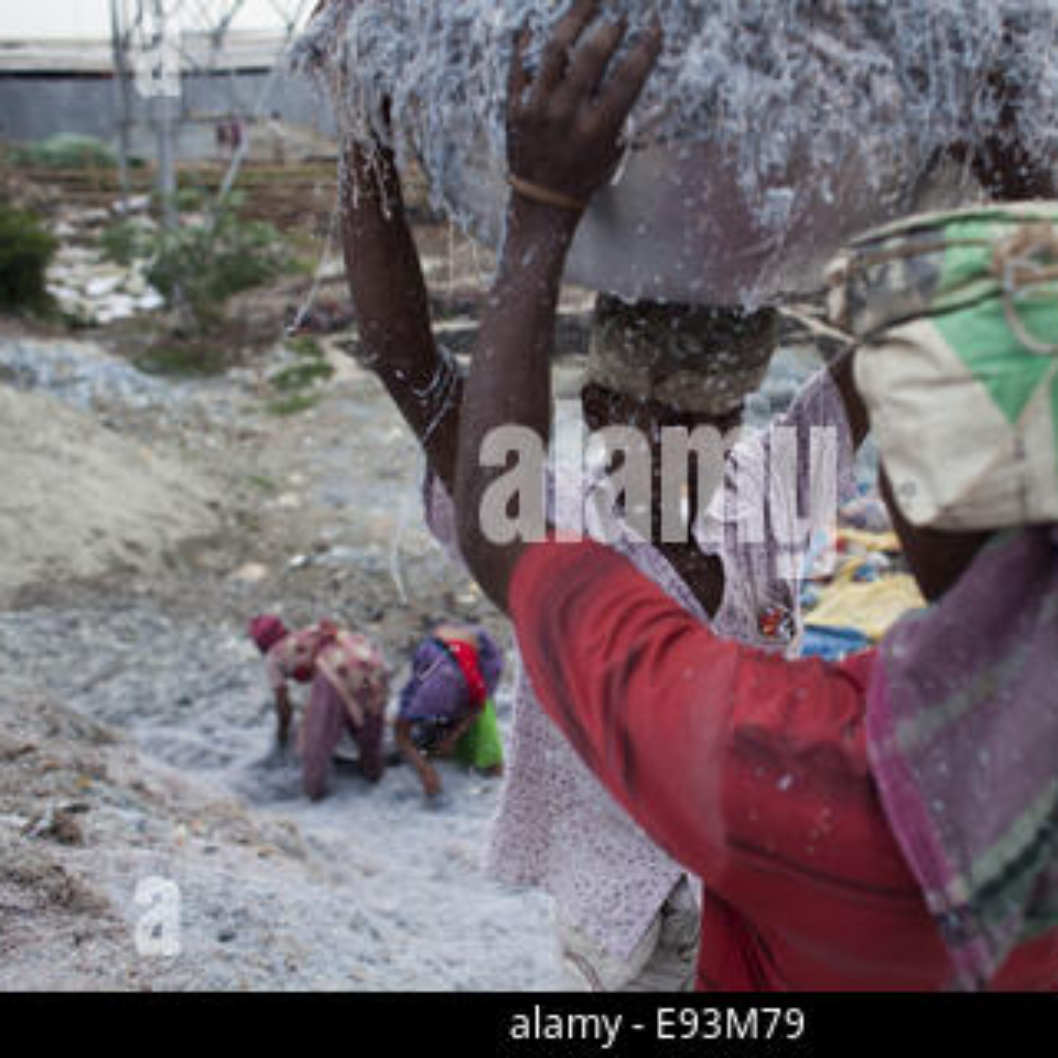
The distance between the lens and the red garment located at (742, 781) is 93.4 cm.
